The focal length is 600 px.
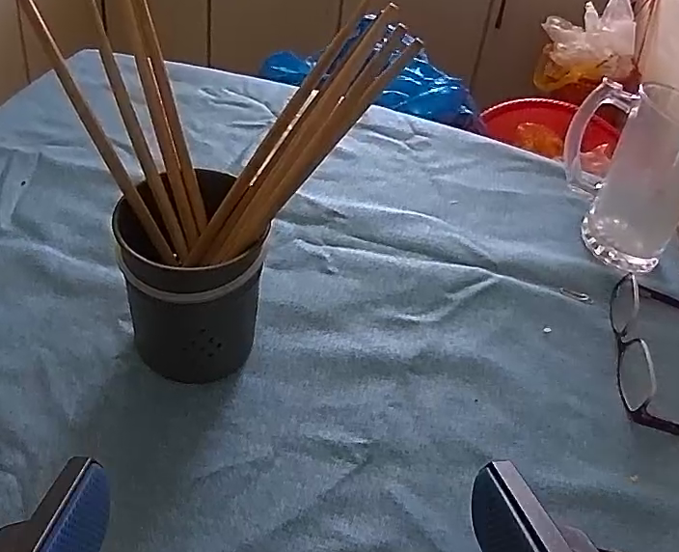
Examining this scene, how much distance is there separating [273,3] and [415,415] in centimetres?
137.5

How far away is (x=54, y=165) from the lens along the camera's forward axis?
47.3 cm

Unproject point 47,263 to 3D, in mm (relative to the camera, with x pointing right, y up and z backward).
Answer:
(-209, 11, -390)

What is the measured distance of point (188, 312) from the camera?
0.293 meters

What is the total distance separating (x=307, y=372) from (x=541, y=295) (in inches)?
7.75

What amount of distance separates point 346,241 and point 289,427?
0.549ft

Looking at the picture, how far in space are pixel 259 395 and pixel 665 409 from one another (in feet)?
0.937

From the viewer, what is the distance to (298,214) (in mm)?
463

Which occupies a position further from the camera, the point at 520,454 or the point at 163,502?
the point at 520,454

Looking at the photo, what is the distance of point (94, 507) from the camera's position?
10.5 cm

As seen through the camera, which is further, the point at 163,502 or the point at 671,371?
the point at 671,371

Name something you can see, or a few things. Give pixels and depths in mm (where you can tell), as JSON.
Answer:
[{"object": "dark grey utensil cup", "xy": [191, 314], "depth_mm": 293}, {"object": "blue cloth-covered table", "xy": [350, 463], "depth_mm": 319}, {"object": "glass mug", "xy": [649, 174]}]

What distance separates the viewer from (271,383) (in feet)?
1.149

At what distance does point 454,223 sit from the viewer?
0.490 meters

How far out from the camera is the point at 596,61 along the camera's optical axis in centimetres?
107.7

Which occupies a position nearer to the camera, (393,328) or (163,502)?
(163,502)

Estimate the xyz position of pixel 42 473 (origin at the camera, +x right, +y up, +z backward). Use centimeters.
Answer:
(-16.1, -10.7, -28.1)

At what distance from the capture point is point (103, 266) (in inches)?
15.65
